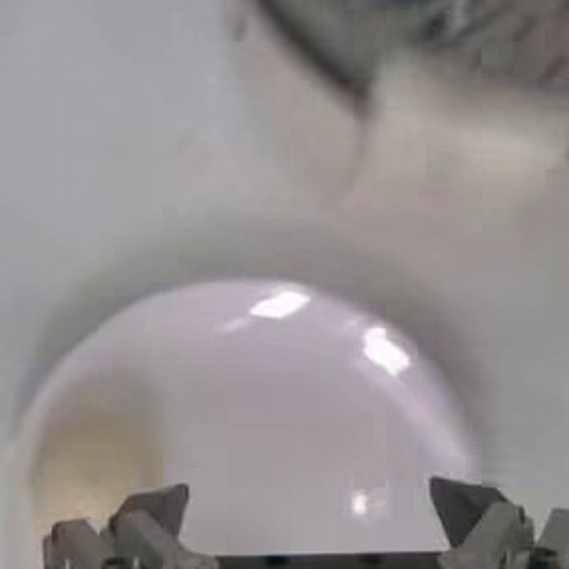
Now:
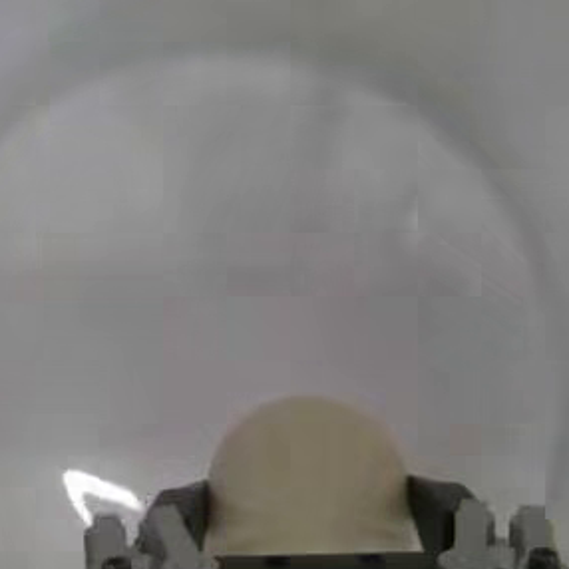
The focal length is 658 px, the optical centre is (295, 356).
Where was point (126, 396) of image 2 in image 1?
hidden
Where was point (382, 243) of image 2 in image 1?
[374, 433]
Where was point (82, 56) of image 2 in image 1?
[181, 251]
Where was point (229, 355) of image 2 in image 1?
[246, 493]
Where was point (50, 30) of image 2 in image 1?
[161, 228]
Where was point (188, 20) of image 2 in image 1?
[264, 238]
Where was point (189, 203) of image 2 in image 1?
[239, 379]
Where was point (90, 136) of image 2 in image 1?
[177, 323]
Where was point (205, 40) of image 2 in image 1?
[274, 255]
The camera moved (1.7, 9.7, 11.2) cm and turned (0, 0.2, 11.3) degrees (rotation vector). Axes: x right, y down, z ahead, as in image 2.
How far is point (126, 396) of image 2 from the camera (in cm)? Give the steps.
Same point in image 1: hidden, so can't triangulate
Estimated depth ≈ 32.4 cm
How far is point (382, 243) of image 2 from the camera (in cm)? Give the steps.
Same point in image 1: (374, 433)
Lens distortion: small
With the camera's turn undone = (374, 433) rotated by (0, -0.2, -11.3) degrees = (385, 416)
Parallax in y = 416 - 243 = 173 px
Pixels from centre = 416 - 356 = 60 px
Depth = (focal length · move down - pixels from centre · move ahead) / parallax = (658 · 9.7 - 60 · 11.2) / 173 = (6382.6 - 672) / 173 = 5710.6 / 173 = 33.0 cm
